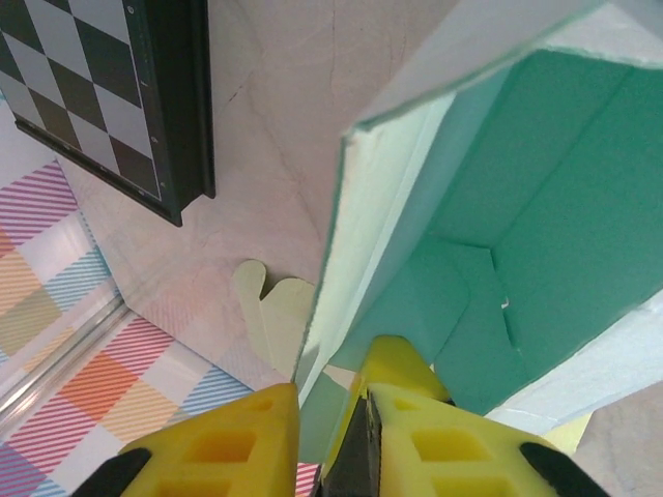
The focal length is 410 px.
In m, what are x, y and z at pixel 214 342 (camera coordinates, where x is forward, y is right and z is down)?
(0.593, -0.163, 0.135)

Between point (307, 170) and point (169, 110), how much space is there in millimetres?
91

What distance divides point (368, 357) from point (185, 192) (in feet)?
0.666

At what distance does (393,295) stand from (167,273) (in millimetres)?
392

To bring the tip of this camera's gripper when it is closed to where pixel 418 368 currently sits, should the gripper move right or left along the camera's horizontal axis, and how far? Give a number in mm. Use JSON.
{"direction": "right", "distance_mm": 36}

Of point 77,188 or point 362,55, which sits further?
point 77,188

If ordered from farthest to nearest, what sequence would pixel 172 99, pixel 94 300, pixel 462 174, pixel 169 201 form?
pixel 94 300, pixel 169 201, pixel 172 99, pixel 462 174

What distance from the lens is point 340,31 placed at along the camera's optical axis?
0.194m

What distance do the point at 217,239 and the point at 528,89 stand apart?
30.0cm

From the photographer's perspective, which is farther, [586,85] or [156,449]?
[586,85]

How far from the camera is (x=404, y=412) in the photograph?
0.075m

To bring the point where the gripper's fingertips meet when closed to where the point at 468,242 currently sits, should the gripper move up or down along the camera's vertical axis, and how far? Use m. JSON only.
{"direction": "up", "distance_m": 0.039}

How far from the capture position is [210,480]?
0.191 ft

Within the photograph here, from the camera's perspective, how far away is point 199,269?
45.5 centimetres

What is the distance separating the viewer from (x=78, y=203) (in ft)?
1.674

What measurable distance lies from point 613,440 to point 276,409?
0.319m

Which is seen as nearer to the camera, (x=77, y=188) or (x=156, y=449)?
(x=156, y=449)

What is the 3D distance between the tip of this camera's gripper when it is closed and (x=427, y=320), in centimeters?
10.2

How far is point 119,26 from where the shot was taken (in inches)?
8.19

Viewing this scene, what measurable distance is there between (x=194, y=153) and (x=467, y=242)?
0.197m

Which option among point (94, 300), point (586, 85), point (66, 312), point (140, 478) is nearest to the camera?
point (140, 478)

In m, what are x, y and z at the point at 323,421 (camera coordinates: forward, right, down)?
(0.181, -0.001, 0.077)

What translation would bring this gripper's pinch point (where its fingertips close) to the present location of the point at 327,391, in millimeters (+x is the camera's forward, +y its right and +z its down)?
(87, -1, 28)

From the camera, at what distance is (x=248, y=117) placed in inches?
10.36

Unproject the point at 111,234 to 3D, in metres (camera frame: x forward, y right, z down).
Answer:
(0.521, -0.277, -0.020)

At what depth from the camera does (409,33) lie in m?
0.179

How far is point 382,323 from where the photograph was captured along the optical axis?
0.610 ft
